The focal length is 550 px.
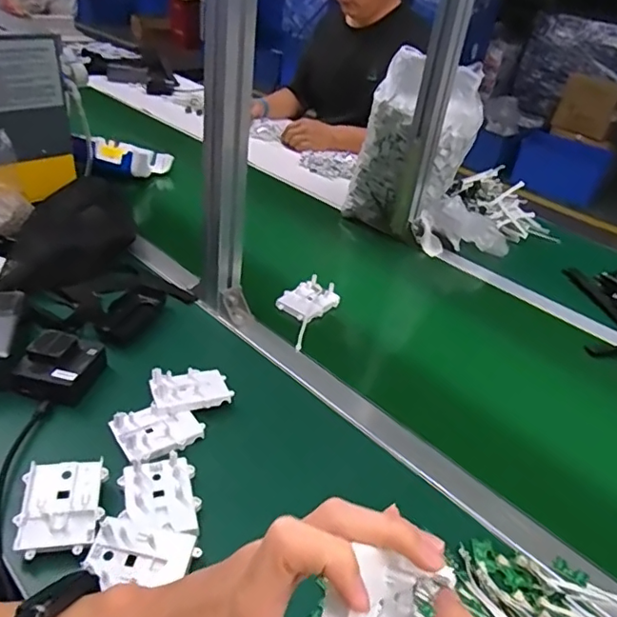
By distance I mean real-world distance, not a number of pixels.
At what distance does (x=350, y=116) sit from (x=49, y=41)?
0.819 meters

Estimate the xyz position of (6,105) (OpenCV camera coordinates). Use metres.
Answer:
(-0.452, -0.304, 0.815)

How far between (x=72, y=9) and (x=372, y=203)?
2131 millimetres

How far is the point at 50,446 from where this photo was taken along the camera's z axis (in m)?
0.555

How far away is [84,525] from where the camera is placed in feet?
1.518

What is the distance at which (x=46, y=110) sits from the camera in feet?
2.824

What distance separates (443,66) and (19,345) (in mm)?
730

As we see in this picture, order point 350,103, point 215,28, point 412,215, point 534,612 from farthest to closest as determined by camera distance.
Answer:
point 350,103, point 412,215, point 215,28, point 534,612

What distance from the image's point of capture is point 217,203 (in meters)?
0.677

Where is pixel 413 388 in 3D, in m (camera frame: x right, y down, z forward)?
(0.224, 0.172, 1.163)

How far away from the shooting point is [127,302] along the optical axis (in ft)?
2.417

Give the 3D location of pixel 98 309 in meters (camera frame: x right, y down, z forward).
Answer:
(-0.267, 0.002, 0.692)

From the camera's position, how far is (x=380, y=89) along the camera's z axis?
3.235ft

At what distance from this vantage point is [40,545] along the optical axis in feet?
1.455

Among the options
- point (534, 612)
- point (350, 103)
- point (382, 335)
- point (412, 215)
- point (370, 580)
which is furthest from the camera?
point (350, 103)

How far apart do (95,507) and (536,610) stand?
1.254ft

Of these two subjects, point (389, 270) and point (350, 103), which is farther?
point (350, 103)

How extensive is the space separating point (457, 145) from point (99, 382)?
73.0cm

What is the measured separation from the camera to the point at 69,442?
56.2 centimetres

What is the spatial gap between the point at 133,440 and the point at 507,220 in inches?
32.51

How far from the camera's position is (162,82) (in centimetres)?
164.9

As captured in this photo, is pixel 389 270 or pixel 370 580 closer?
pixel 370 580
